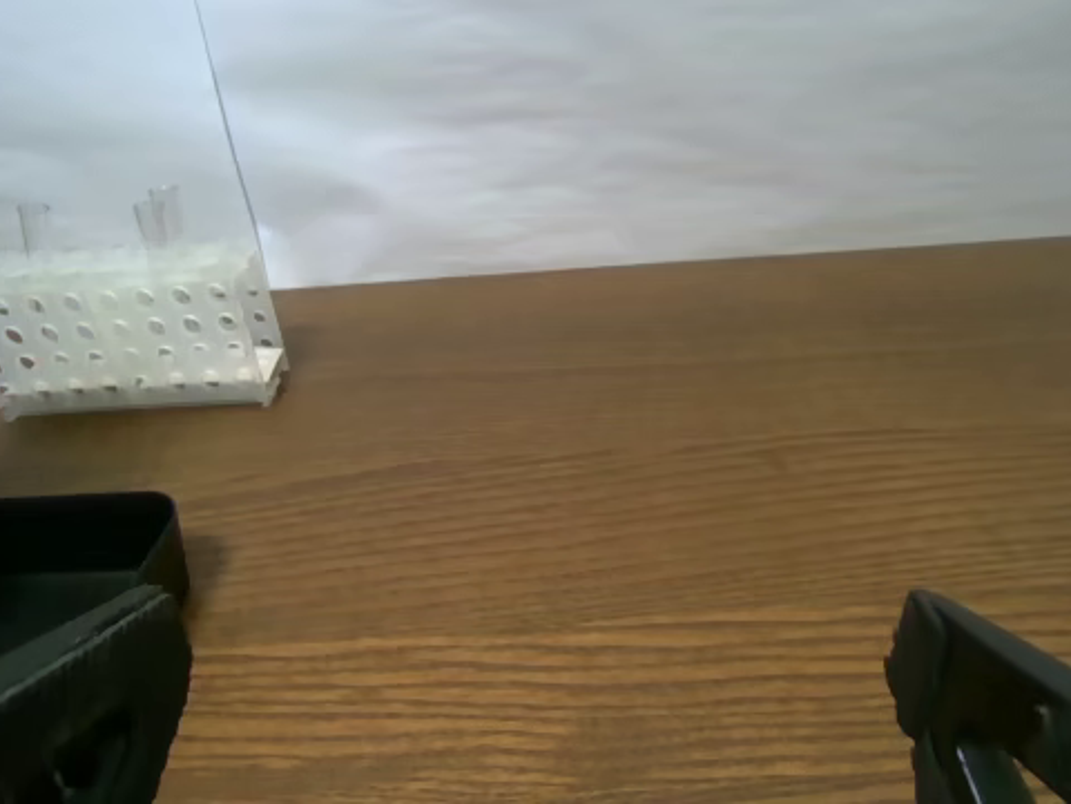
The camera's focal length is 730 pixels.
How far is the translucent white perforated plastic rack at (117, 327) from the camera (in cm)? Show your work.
Actual span ≈ 9.9 cm
Edge pixels: (107, 251), (115, 407)
Apparent span = sqrt((115 - 107)^2 + (407 - 251)^2) = 156 px
Distance = focal length * actual span / apparent span = 730 * 9.9 / 156 = 46.3 cm
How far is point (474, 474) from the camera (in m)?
0.41
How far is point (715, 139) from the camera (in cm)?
58.2
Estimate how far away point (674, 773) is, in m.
0.26
